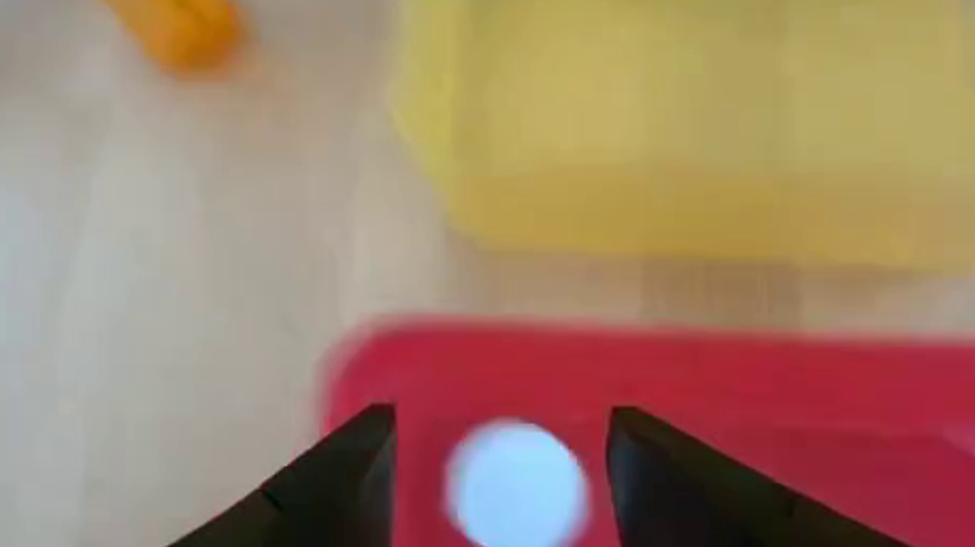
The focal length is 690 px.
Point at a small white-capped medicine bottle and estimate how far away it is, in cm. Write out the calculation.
Location: (520, 490)
Endpoints: (445, 493), (588, 493)
Span in the image = 588 - 445 = 143 px
Actual span ~ 2.9 cm
Depth = focal length * actual span / span in the image = 690 * 2.9 / 143 = 14.0 cm
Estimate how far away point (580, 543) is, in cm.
19.4
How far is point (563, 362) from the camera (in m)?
0.156
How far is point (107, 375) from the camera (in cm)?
22.1
